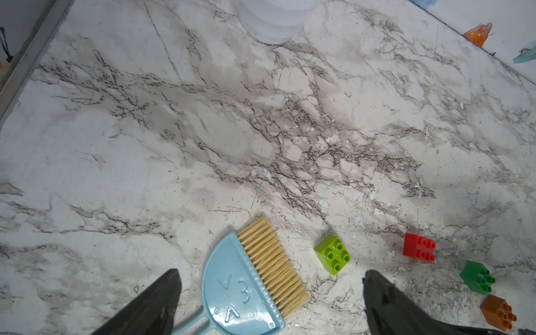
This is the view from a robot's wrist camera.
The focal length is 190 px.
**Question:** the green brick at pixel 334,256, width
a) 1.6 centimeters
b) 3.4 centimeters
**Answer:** b

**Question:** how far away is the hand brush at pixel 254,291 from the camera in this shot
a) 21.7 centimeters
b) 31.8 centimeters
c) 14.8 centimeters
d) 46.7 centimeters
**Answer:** a

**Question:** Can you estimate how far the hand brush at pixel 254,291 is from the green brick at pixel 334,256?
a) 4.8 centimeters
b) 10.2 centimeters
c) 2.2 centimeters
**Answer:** b

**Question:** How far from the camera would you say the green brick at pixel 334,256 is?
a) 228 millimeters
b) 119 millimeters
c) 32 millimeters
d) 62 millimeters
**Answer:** a

